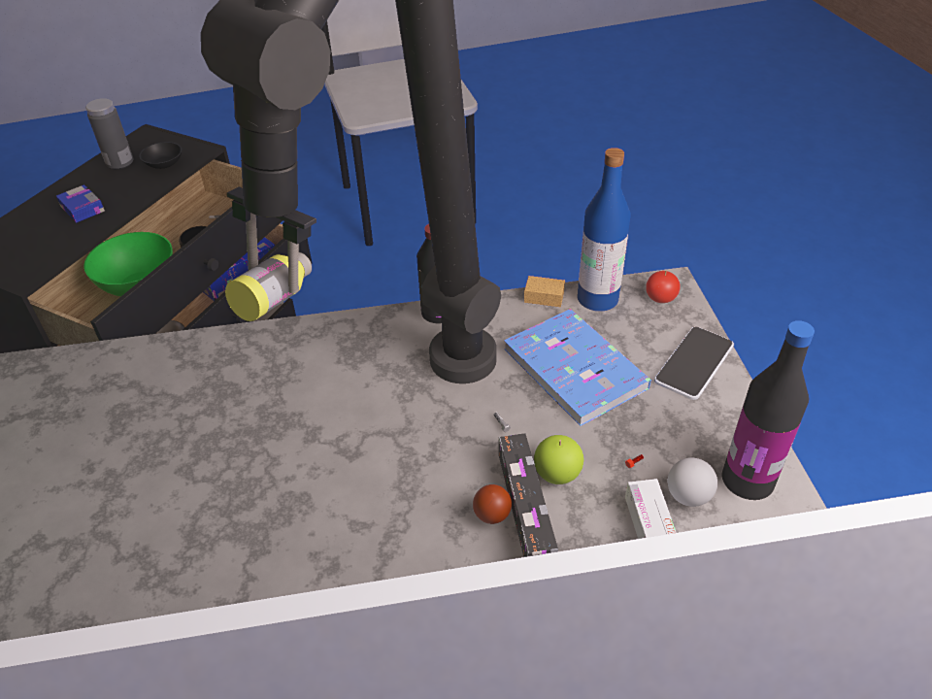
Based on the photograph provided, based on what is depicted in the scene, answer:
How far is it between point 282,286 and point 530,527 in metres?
0.46

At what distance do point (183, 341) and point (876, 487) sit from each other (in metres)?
1.72

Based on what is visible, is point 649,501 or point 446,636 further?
point 649,501

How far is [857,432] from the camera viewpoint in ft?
7.35

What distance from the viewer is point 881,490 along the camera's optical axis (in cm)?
210.3

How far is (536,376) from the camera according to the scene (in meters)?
1.36

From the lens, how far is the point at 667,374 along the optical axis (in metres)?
1.36

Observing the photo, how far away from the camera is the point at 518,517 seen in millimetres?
1127

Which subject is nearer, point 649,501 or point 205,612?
point 205,612

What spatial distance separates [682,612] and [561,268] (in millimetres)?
2160

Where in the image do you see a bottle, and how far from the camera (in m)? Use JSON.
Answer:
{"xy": [605, 239], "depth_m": 1.378}

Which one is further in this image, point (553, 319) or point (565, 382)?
point (553, 319)

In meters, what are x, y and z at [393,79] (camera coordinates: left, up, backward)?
(0.244, 0.914, -2.794)

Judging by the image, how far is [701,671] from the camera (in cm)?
76.7

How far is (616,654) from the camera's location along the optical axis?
2.336 feet

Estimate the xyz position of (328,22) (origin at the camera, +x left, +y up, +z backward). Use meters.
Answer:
(0.452, 1.076, -2.723)

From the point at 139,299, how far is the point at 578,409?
935 mm

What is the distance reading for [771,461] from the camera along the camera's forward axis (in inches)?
44.40

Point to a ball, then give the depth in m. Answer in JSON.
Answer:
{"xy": [692, 482], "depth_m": 1.141}
